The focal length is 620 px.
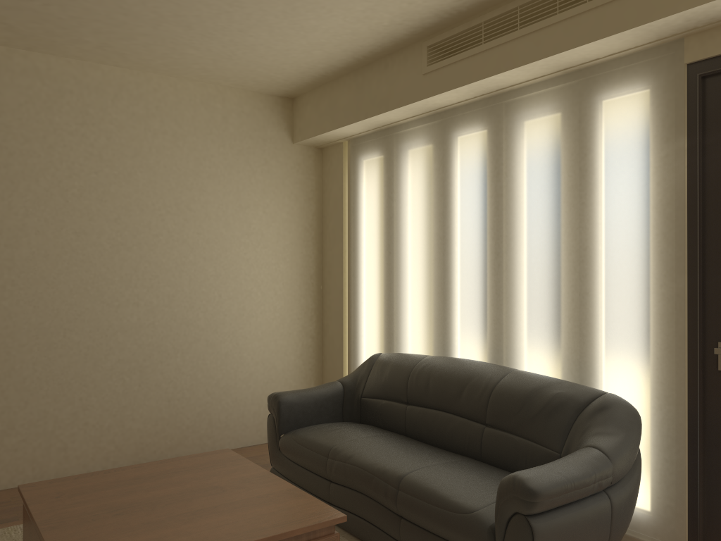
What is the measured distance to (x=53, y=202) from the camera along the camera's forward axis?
174 inches

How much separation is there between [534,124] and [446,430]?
189cm

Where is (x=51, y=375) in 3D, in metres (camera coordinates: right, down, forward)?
(-2.18, 0.74, 4.40)

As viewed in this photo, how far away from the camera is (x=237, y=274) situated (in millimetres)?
5216

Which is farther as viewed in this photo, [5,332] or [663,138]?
[5,332]

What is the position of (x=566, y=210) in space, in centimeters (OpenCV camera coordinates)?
(116, -34, 353)

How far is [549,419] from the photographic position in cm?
315

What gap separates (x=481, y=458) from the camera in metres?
3.45

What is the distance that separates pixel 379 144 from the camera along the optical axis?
16.3 feet

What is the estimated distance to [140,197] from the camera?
4.76 meters

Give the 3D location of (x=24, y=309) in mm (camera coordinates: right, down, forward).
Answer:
(-2315, 269, 4300)

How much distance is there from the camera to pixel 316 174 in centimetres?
567

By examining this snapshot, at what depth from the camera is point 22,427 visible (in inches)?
169

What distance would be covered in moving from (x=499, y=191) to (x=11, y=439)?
144 inches

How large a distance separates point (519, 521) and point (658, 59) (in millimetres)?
2289

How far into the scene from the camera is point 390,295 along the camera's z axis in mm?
4843

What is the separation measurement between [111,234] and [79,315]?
2.09ft

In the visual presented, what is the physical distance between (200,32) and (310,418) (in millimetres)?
2638

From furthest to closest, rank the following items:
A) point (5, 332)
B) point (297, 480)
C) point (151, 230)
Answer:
point (151, 230) > point (5, 332) > point (297, 480)

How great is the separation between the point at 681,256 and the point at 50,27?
388cm

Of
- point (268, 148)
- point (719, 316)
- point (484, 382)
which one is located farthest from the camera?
point (268, 148)

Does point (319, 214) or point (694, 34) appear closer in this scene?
point (694, 34)

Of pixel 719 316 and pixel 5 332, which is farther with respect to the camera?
pixel 5 332
